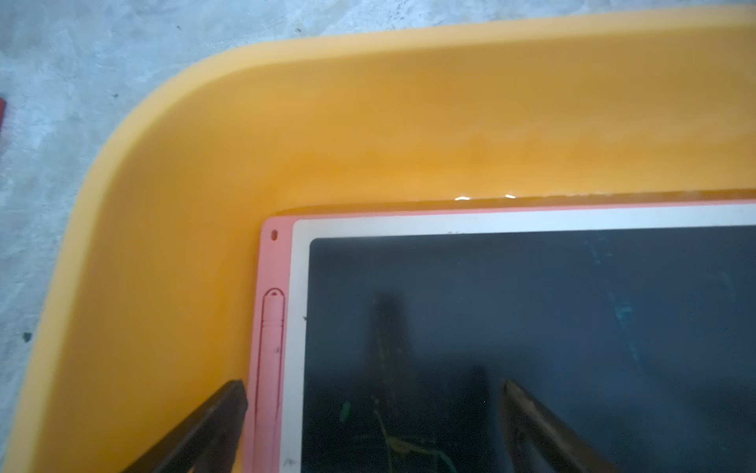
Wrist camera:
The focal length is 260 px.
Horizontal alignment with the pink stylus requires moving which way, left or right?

left

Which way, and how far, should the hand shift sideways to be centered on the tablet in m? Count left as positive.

-0.094

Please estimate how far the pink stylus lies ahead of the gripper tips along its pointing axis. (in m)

0.025

